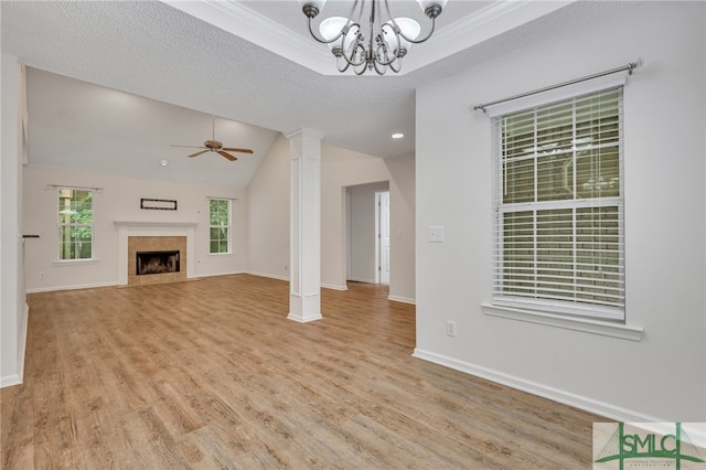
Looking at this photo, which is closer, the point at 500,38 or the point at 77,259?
the point at 500,38

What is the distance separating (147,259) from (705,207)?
9.05 m

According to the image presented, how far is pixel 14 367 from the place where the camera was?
8.05 ft

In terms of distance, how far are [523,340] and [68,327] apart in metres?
5.00

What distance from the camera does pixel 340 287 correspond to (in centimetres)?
672

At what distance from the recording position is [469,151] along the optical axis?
2.63 meters

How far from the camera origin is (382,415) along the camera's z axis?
2041mm

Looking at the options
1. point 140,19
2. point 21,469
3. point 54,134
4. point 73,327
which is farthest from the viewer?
point 54,134

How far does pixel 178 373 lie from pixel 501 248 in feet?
9.06

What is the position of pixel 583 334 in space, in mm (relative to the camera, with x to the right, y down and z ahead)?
(1488, 646, 2117)

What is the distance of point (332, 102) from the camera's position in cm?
330

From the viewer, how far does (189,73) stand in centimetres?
267

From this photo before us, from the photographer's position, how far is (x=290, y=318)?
4.34m

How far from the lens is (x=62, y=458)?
1652 mm

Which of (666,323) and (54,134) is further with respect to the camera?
(54,134)

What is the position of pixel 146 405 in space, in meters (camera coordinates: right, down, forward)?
(-1.37, 1.13, 2.17)

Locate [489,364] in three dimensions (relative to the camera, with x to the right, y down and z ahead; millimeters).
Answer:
(1058, 1006, 2541)

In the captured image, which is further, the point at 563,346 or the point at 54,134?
the point at 54,134

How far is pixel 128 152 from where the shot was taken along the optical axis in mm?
6953

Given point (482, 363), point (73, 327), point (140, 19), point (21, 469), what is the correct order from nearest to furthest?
point (21, 469)
point (140, 19)
point (482, 363)
point (73, 327)

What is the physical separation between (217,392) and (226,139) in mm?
6691

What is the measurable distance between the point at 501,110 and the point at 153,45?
254cm

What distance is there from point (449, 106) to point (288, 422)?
8.68 feet
